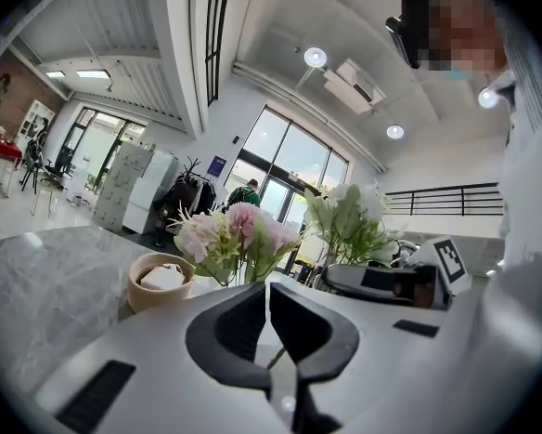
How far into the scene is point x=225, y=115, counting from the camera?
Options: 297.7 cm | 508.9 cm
297.7 cm
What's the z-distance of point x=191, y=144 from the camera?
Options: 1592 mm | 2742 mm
2742 mm
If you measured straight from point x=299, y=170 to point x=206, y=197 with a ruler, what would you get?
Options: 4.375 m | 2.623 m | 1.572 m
2.623 m
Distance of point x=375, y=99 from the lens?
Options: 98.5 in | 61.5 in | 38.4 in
98.5 in
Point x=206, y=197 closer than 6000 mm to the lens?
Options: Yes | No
Yes
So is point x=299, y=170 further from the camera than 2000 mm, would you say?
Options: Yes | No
Yes
